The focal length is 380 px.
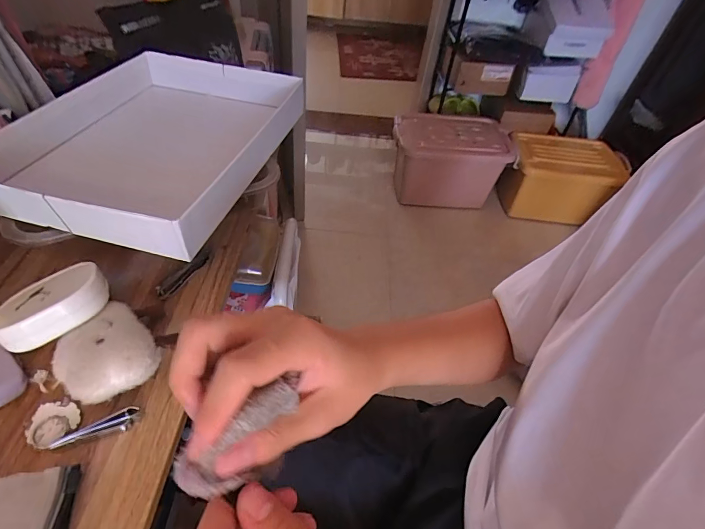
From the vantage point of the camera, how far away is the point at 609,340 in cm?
26.2

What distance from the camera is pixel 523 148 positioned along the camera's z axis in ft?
5.62

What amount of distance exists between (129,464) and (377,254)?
127.9 cm

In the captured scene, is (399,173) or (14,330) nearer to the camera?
(14,330)

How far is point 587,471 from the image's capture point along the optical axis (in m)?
0.28

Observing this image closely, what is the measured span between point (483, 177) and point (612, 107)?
3.382 ft

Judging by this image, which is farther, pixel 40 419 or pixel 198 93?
pixel 198 93

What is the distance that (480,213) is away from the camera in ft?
5.72

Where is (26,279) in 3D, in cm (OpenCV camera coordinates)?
(-32.5, 1.5, 36.4)

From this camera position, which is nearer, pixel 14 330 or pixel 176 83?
pixel 14 330

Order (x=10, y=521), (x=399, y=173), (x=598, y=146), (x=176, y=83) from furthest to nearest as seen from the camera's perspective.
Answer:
(x=598, y=146)
(x=399, y=173)
(x=176, y=83)
(x=10, y=521)

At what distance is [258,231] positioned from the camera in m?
0.55

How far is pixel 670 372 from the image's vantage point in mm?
224

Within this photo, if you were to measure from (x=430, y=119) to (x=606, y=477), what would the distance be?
1621 millimetres

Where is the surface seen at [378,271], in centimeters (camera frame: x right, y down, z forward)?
(9.5, 2.9, 146.6)

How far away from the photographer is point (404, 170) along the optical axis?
1515 mm

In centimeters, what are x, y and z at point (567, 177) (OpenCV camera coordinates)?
(87.7, -35.5, 161.4)

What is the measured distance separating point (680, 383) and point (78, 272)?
0.43 metres

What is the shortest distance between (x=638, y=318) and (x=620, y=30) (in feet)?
5.68

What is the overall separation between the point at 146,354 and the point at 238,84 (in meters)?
0.39

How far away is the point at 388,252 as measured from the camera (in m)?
1.51

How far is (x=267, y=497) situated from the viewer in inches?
6.95

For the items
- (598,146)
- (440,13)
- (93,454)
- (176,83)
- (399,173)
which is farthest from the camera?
(440,13)
